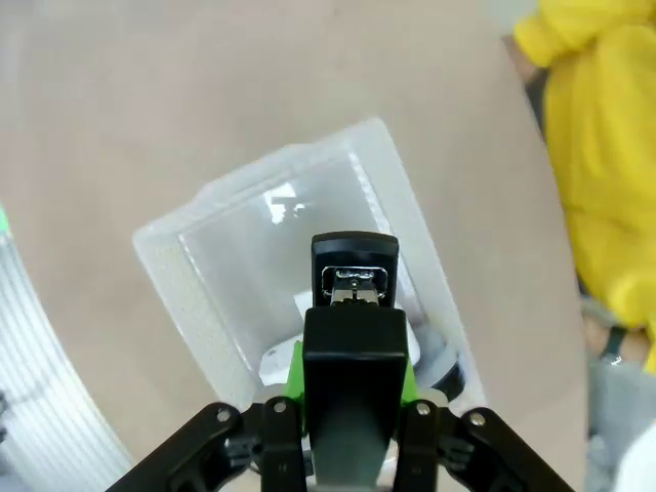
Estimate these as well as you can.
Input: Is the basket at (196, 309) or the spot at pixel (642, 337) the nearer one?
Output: the basket at (196, 309)
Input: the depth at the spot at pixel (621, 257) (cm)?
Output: roughly 31.9 centimetres
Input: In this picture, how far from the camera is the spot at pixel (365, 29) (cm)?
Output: roughly 32.9 centimetres
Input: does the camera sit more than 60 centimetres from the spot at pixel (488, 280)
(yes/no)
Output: no
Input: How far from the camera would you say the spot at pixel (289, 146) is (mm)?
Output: roughly 339 millimetres
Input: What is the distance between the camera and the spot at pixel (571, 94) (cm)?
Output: roughly 33.8 centimetres
